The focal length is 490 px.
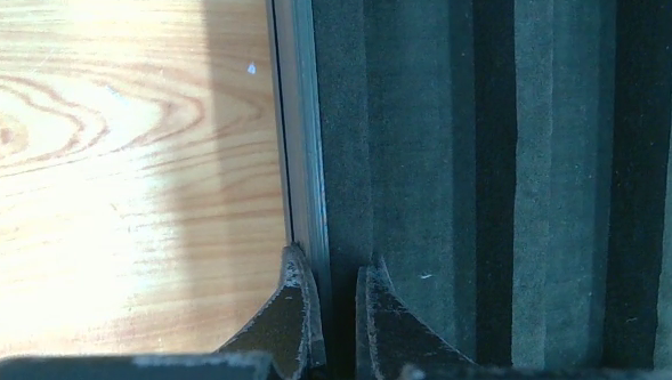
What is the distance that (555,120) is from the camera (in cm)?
15.4

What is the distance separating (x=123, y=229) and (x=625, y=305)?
167 millimetres

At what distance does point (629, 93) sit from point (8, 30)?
186mm

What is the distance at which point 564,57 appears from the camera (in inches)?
6.00

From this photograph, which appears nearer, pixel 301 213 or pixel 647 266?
pixel 301 213

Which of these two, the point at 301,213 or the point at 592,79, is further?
the point at 592,79

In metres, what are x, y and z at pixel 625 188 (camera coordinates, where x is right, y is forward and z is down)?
(0.094, 0.158, 0.000)

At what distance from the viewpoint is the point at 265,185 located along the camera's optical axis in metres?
0.166

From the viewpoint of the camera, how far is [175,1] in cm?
15.1

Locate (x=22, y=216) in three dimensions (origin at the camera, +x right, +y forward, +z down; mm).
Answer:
(-94, 149, 8)

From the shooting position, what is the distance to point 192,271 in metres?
0.165

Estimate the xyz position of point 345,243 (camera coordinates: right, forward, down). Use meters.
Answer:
(0.002, 0.122, 0.013)

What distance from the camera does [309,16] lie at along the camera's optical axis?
113 mm

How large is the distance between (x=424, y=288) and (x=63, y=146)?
119 mm

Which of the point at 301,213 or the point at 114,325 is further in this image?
the point at 114,325

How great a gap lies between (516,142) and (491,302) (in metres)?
0.052

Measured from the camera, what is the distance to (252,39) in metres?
0.158

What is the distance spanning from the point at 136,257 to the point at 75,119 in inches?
1.82

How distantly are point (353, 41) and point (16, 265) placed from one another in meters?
0.122

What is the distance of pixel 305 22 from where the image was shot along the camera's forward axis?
0.370 feet

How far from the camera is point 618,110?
0.157 m
